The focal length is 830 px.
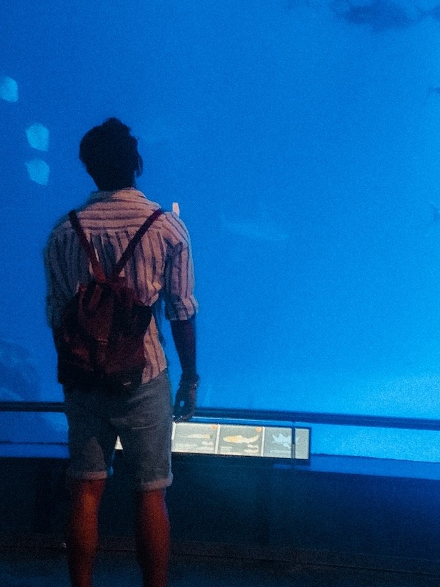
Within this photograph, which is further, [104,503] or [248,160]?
[248,160]

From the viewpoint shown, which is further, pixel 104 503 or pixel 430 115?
pixel 430 115

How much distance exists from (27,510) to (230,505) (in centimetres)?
85

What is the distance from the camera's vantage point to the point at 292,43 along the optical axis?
63.8 m

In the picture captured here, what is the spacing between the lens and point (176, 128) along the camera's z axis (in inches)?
2273

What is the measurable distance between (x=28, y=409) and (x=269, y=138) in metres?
60.0

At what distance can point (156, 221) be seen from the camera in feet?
7.84

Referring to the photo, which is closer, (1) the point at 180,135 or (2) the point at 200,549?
(2) the point at 200,549

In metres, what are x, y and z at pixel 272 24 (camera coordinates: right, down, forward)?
(4.17, -21.02, 63.01)

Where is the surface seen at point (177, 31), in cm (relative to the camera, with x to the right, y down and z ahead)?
(-323, -2006, 6151)

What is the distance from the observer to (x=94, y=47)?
189ft

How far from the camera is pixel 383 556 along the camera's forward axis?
134 inches

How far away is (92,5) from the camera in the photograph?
195 ft

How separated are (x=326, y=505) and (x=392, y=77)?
204 feet

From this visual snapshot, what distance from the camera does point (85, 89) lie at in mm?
53892

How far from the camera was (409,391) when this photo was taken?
59.7 metres

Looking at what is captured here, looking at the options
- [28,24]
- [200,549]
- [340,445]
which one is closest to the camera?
[200,549]

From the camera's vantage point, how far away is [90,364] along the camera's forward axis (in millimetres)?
2309

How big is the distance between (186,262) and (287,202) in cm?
6269

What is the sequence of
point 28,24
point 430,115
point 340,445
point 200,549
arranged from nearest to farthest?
1. point 200,549
2. point 340,445
3. point 28,24
4. point 430,115

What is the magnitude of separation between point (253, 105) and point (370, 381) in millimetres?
21455

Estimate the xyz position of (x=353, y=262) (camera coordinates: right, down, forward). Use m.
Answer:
(9.44, -2.32, 59.88)

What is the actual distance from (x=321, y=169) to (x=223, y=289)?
16.0 m
